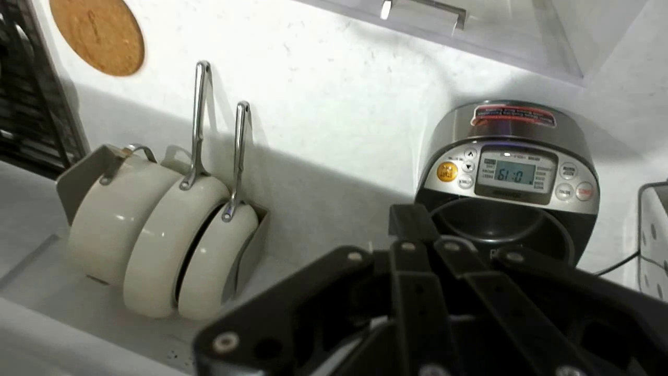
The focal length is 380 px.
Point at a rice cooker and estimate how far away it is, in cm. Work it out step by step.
Position in the image: (509, 189)
Endpoints: (424, 165), (599, 191)
Apparent size = √((599 − 424)² + (191 − 165)²) = 177 px
Real size ≈ 20.6 cm
Distance = focal length × real size ÷ apparent size = 380 × 20.6 ÷ 177 = 44.2 cm
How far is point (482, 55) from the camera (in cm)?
54.3
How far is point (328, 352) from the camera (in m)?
0.112
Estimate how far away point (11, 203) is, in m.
0.948
